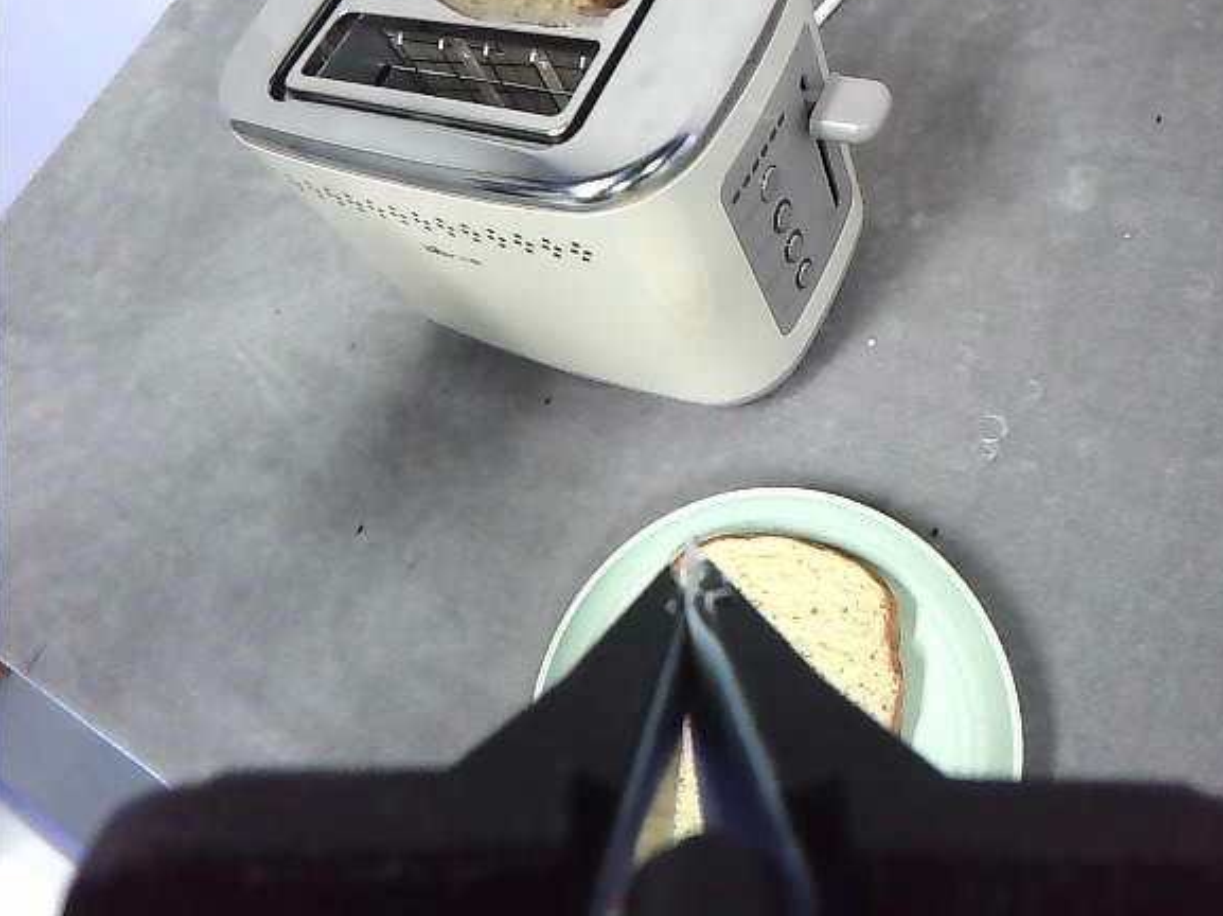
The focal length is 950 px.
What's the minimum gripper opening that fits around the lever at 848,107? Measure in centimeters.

2.8 centimeters

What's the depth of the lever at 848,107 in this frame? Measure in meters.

0.379 meters

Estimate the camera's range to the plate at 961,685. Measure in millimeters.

385 millimeters

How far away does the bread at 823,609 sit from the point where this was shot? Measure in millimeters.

399 millimeters

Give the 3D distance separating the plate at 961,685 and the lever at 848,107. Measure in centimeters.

23.6 centimeters

